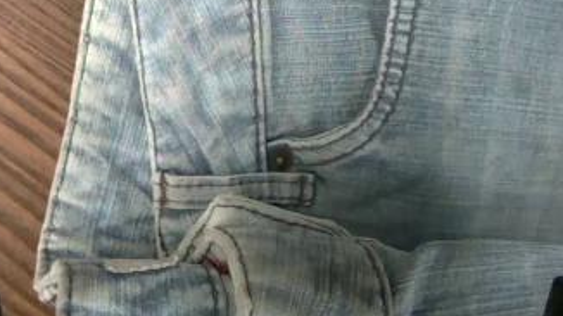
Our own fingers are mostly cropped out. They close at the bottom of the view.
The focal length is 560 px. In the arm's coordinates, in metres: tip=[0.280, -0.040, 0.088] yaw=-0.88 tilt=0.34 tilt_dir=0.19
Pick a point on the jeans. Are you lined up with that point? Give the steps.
Jeans: pixel (451, 87)
Going straight down, the gripper lands at: (227, 163)
Offset right in the image ~ 0.080 m
Offset up in the image ~ 0.025 m
Image right, in the arm's axes = (cos(yaw), sin(yaw)) = (cos(-0.88), sin(-0.88)) = (0.637, -0.771)
Image up, in the arm's axes = (-sin(yaw), cos(yaw)) = (0.771, 0.637)
Move = offset right * image right + offset up * image up = 0.080 * (0.637, -0.771) + 0.025 * (0.771, 0.637) = (0.070, -0.046) m
Goal = tip + move = (0.280, -0.040) + (0.070, -0.046) = (0.350, -0.086) m
Length of the move = sqrt(0.070**2 + (-0.046)**2) = 0.084 m
Lined up (within 0.02 m)? 0.084 >= 0.02, so no
